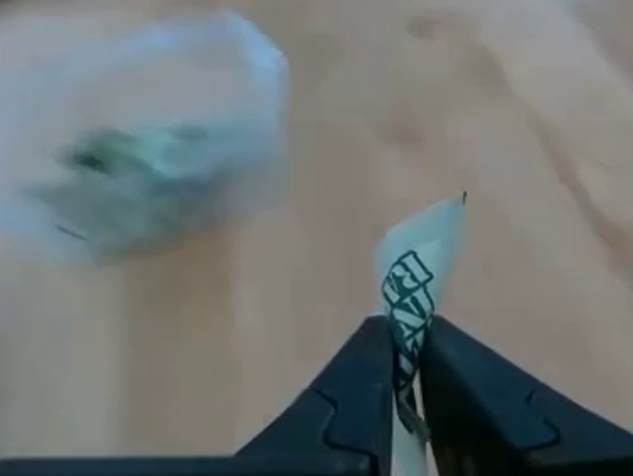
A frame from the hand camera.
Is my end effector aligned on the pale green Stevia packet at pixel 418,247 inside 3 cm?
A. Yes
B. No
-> A.
